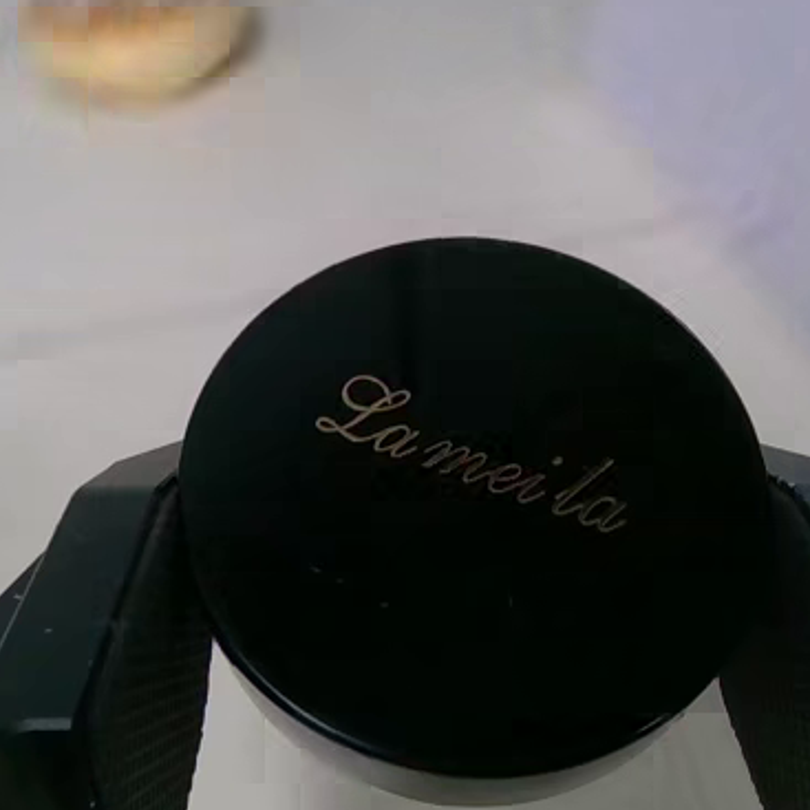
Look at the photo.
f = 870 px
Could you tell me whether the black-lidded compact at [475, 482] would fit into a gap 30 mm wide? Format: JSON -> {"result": false}
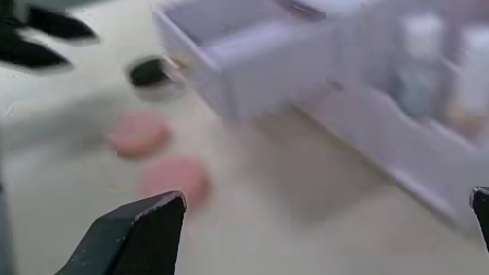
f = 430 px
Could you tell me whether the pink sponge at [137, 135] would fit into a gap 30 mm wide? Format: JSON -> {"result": false}
